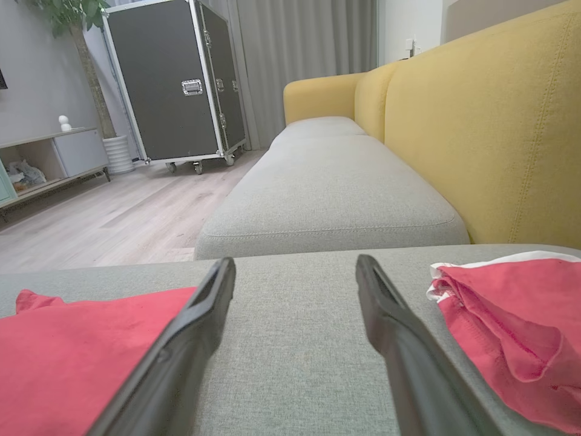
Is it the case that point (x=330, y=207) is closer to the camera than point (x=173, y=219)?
yes
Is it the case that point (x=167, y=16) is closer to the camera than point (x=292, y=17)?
yes
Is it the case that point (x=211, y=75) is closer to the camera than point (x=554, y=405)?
no
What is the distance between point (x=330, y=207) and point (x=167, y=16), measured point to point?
2.40 metres
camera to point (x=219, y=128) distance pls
2.57 metres
